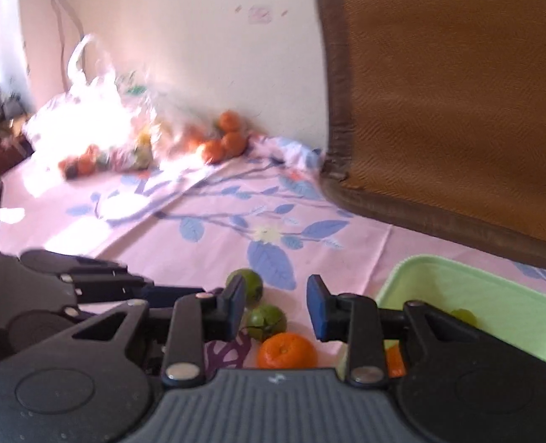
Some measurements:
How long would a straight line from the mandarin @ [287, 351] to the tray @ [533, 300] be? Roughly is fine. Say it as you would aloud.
eighteen centimetres
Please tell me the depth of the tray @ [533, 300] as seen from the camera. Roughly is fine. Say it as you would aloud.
sixteen centimetres
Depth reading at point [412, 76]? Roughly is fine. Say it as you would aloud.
thirty centimetres
